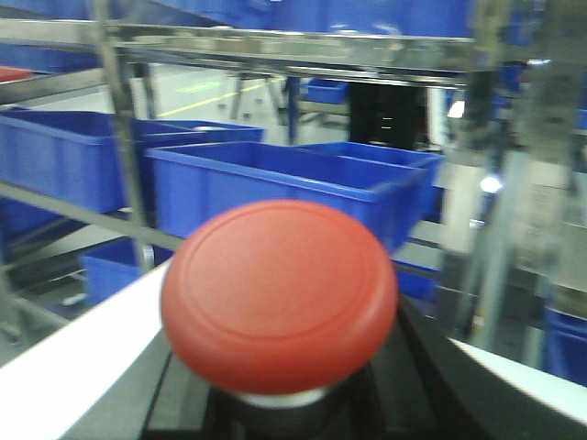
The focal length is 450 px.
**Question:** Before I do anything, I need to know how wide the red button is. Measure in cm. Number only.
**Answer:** 4.1

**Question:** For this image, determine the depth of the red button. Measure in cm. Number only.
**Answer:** 7.5

